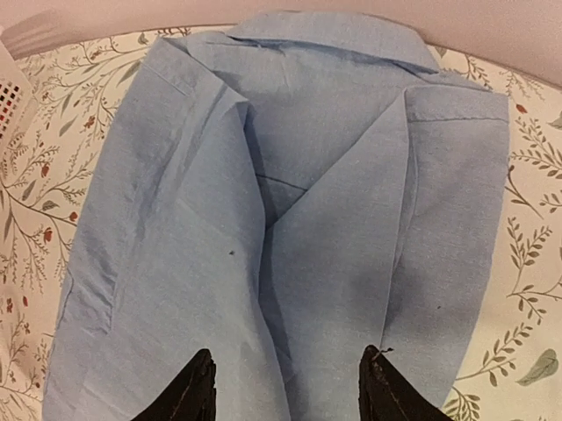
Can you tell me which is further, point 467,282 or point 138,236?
point 138,236

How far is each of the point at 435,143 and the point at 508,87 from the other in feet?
0.275

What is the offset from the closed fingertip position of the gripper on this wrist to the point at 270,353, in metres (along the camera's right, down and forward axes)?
(-0.008, 0.024, 0.053)

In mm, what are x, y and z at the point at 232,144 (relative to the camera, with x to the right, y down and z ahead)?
(-31, -40, 180)

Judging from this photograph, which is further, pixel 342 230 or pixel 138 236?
pixel 138 236

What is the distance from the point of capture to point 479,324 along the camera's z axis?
5.13 inches

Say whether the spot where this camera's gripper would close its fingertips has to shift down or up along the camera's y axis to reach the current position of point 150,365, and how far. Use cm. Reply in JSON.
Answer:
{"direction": "down", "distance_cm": 5.0}

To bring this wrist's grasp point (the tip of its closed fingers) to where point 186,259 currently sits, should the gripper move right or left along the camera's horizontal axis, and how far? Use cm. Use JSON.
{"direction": "left", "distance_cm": 6.1}

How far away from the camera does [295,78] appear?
194 mm

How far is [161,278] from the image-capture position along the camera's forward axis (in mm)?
178

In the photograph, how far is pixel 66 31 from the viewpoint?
0.293m

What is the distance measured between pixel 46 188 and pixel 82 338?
0.152 metres

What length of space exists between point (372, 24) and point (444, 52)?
5.7cm

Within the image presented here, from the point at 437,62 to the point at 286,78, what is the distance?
0.359 feet

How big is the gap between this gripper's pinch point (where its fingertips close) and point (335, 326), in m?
0.062

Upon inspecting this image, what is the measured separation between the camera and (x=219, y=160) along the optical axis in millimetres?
184

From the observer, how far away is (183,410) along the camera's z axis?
0.062 metres

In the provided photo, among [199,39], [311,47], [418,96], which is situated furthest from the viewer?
[199,39]

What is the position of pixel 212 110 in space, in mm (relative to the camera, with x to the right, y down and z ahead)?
(-50, -71, 202)

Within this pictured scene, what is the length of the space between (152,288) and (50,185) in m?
0.168

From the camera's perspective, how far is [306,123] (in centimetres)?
18.3

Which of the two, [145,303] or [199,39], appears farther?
[199,39]

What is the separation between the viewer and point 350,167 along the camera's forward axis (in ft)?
0.554

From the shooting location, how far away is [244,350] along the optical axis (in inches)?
5.99

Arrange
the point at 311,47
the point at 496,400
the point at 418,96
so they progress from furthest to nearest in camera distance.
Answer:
the point at 311,47 → the point at 418,96 → the point at 496,400

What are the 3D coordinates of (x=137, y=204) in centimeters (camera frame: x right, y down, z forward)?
(-10.3, -0.3, 19.6)

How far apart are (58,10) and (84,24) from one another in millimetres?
46
